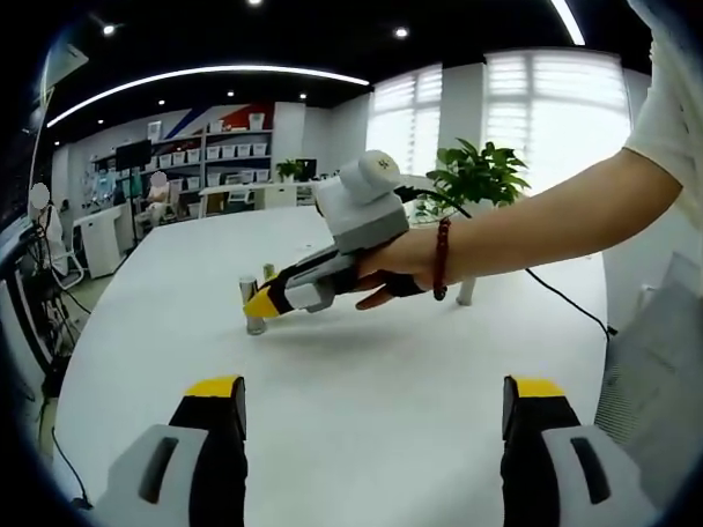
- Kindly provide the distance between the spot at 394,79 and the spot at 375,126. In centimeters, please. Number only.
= 98.4
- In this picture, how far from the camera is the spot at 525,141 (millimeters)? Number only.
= 1834
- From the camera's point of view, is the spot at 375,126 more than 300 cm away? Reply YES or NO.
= YES
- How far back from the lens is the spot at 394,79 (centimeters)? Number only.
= 325.6
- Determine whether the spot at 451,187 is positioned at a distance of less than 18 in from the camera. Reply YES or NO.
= NO
